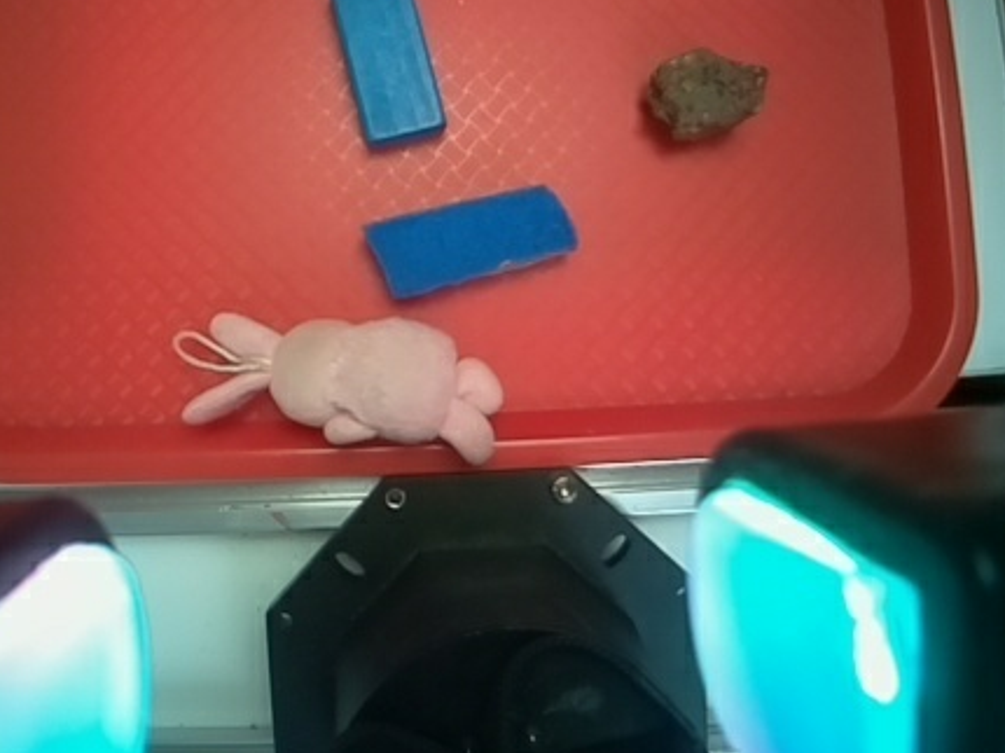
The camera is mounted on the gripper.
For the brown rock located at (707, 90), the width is 4.5 centimetres.
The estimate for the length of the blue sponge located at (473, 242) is 7.1 centimetres.
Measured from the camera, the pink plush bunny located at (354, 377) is 24.9 centimetres away.
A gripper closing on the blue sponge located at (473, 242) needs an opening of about 2.9 centimetres.
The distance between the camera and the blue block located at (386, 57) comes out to 28.2 centimetres.
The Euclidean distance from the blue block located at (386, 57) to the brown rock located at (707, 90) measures 11.6 centimetres.
